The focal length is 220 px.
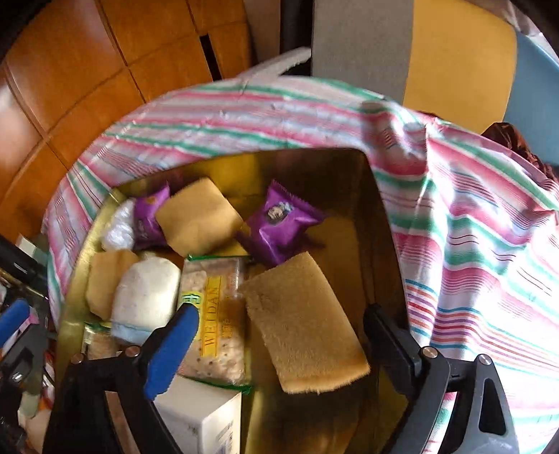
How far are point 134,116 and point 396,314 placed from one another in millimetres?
753

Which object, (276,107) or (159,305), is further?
(276,107)

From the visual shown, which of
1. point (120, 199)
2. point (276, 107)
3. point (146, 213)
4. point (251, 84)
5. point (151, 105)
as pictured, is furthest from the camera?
point (151, 105)

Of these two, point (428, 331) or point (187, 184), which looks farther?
point (187, 184)

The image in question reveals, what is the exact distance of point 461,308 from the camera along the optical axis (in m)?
0.120

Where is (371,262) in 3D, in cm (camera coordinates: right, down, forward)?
(7.0, 2.6, 15.6)

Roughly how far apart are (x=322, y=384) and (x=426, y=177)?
0.193 meters

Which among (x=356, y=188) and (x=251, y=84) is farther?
(x=251, y=84)

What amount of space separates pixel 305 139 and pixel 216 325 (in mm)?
231

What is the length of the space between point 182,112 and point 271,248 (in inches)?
16.40

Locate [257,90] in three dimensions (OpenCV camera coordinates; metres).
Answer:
(-0.042, -0.259, 0.360)

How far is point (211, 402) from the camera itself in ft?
0.280

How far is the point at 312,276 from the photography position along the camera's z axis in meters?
0.119

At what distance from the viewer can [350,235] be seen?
179 millimetres

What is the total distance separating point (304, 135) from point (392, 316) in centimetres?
23.5

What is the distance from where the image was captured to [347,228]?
183 mm

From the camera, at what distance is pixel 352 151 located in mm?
161

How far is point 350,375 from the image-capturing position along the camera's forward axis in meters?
0.082

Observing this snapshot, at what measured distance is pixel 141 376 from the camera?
0.164 feet

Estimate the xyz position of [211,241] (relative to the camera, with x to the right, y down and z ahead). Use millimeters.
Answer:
(-56, 12, 176)

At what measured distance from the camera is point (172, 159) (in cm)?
29.4

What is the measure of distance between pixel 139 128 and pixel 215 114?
0.241m

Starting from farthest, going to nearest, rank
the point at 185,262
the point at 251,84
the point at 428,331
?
the point at 251,84 → the point at 185,262 → the point at 428,331
